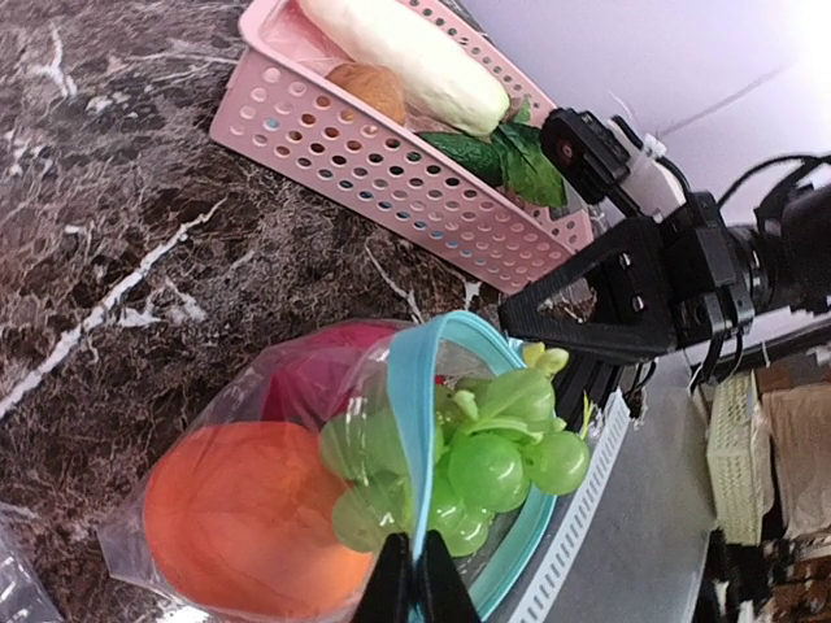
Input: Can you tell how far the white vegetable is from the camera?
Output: 286 mm
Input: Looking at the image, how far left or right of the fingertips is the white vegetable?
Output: left: 20 mm
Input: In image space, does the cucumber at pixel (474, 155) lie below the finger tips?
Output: no
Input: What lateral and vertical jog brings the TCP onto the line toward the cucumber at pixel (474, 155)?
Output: right: 52 mm; up: 65 mm
